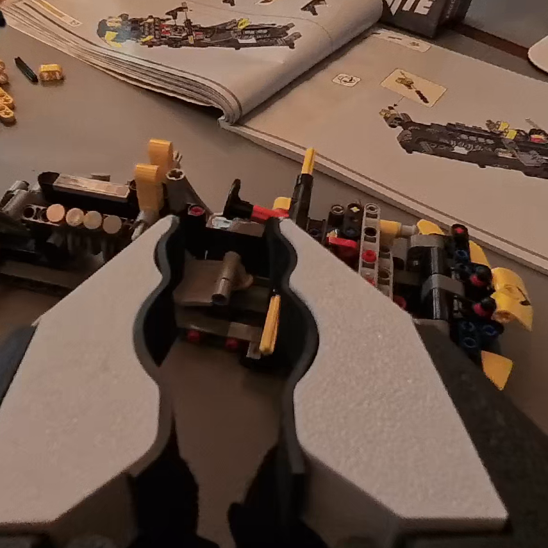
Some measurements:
more distant: the spot at pixel (x=503, y=290) or the spot at pixel (x=348, y=141) ... spot at pixel (x=348, y=141)
the spot at pixel (x=334, y=43) depth value (millimeters) ... 377
the spot at pixel (x=524, y=107) z-depth (millimeters) ... 364
